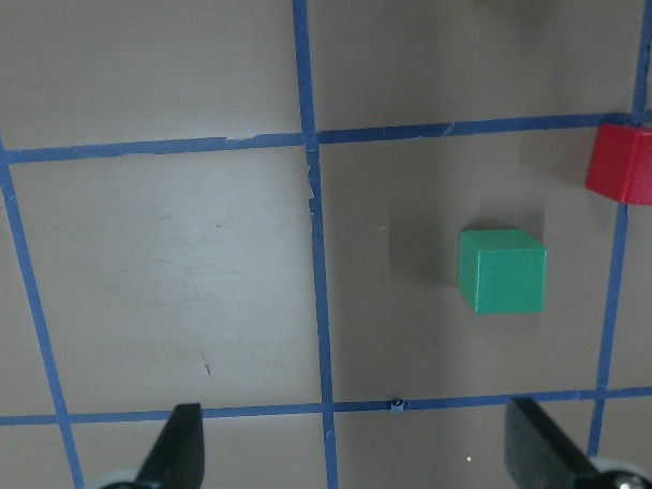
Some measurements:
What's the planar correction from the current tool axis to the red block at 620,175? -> That's 198 mm to the right and 77 mm up.
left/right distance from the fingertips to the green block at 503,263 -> That's 121 mm to the right.
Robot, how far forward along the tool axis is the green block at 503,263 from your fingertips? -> Approximately 193 mm.
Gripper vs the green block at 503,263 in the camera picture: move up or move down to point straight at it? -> Move the hand up.
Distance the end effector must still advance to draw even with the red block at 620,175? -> The red block at 620,175 is 192 mm ahead.
